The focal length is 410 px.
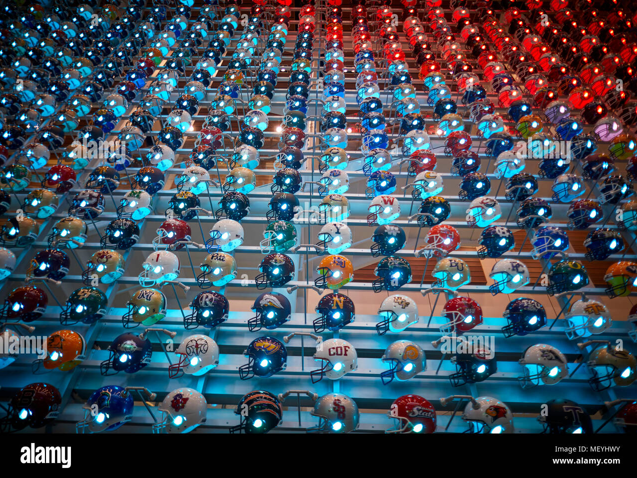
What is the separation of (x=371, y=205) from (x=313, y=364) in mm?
1921

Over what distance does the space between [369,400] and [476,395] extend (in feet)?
3.33

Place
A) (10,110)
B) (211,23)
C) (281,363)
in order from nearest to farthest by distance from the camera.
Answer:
(281,363), (10,110), (211,23)

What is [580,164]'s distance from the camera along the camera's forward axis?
5.85 metres

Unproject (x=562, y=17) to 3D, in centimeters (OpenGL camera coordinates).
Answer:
(478, 433, -800)

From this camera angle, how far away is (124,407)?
3.45 metres

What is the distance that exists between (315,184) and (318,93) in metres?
2.23

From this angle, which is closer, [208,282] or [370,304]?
[208,282]

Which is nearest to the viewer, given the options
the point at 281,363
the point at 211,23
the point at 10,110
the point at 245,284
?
the point at 281,363

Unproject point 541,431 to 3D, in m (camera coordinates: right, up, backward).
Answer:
(1.98, -1.70, -3.62)

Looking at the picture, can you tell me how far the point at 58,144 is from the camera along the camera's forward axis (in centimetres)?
606

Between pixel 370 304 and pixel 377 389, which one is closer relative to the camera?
pixel 377 389

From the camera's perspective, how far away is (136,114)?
6.20 m

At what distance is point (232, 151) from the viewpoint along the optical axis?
624 cm

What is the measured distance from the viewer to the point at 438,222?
15.7 ft

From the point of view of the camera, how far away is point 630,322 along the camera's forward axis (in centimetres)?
413

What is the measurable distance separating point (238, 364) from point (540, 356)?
282 cm

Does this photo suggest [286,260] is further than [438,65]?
No

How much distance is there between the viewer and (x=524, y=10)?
28.6ft

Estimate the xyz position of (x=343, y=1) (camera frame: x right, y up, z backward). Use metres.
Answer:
(0.61, 5.77, -9.97)

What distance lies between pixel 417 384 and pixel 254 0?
27.9 ft

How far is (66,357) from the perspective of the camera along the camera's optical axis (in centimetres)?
381
